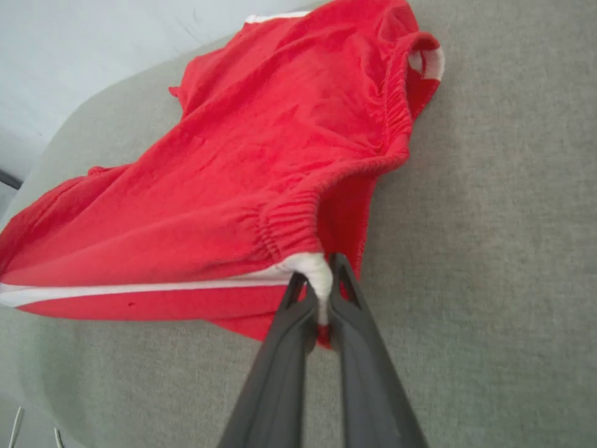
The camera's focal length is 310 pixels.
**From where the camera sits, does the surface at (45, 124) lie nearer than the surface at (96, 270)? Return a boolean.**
False

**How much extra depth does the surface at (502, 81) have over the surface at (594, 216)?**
Approximately 4.7 cm

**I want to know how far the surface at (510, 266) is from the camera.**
Approximately 13.0 cm

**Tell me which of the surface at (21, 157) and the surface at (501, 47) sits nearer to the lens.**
The surface at (501, 47)

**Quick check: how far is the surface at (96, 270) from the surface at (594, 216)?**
Approximately 27.0 cm

